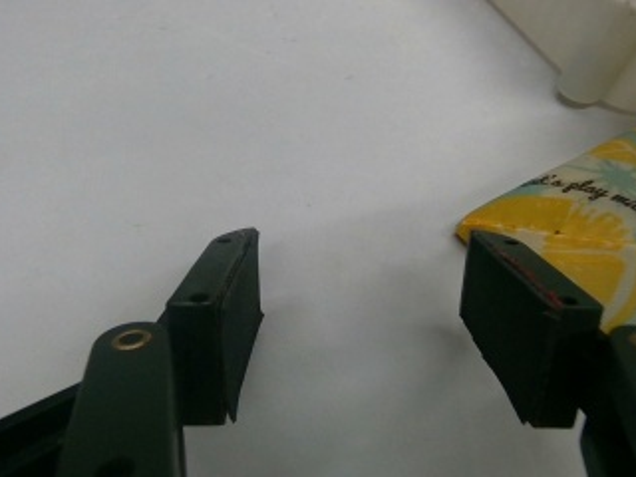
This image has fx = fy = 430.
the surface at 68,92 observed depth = 157 mm
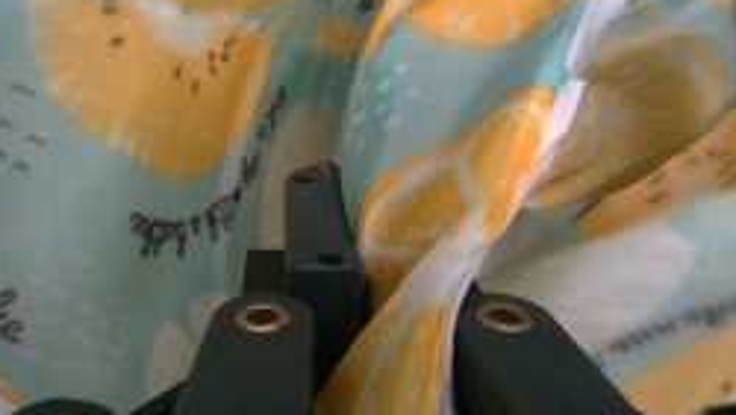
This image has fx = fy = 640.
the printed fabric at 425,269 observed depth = 79 mm
